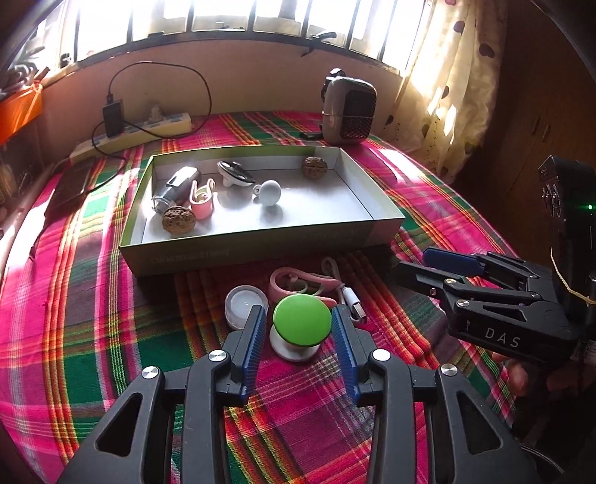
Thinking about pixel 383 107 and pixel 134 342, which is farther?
pixel 383 107

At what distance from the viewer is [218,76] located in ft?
1.33

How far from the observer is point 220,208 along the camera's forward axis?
0.717 ft

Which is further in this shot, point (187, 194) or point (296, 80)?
point (296, 80)

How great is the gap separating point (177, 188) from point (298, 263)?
0.448 ft

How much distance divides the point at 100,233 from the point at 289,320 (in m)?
0.21

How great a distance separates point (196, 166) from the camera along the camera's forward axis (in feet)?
0.81

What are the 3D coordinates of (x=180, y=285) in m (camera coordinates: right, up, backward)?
(-0.088, -0.031, -0.154)

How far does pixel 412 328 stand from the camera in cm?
16.0

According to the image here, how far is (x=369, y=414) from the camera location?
109mm

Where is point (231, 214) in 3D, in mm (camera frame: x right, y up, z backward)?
(-64, 26, -214)

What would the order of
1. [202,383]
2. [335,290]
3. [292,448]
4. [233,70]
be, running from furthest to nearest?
[233,70] > [335,290] > [292,448] > [202,383]

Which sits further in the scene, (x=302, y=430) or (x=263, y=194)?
(x=263, y=194)

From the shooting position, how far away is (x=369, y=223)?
189 mm

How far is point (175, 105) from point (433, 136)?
0.80 metres

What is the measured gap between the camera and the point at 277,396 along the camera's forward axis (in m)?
0.11

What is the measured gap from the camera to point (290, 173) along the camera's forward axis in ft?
0.94

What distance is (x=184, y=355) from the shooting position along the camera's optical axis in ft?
0.39

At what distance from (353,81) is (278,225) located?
311 millimetres

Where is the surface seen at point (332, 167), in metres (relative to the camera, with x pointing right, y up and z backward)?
(0.048, 0.106, -0.311)

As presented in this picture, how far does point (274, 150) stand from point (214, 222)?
0.405 ft

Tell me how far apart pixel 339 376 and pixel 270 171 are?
0.24 meters

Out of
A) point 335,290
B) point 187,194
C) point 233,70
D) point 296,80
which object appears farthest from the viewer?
point 296,80
